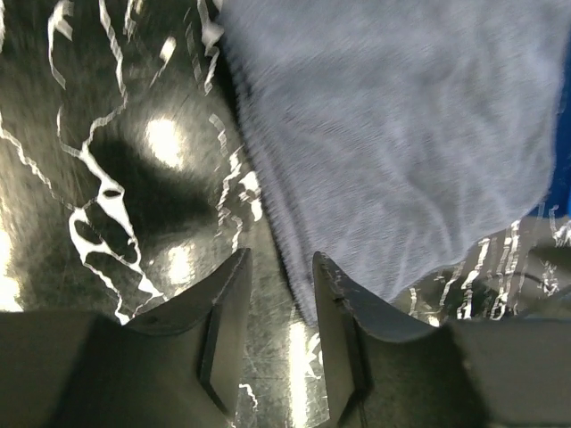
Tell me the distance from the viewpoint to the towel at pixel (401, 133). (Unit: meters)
0.228 m
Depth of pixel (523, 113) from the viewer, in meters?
0.296 m
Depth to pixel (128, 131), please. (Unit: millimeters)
147 mm
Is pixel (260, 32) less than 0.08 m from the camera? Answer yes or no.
no
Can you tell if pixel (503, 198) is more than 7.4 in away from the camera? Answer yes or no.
yes
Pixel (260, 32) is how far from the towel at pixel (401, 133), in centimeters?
11.3 cm
